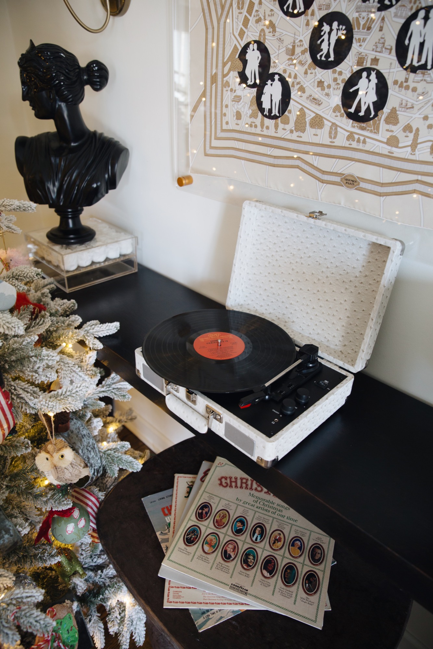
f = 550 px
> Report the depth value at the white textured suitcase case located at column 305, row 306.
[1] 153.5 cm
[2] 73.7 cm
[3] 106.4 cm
3
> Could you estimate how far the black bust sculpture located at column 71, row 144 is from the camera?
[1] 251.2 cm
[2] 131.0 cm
2
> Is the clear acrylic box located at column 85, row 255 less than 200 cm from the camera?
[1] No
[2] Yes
2
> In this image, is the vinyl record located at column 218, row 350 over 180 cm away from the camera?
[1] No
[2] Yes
1
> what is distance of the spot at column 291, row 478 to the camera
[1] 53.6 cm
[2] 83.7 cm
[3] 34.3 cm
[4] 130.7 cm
2
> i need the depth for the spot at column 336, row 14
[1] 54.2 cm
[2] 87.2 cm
2
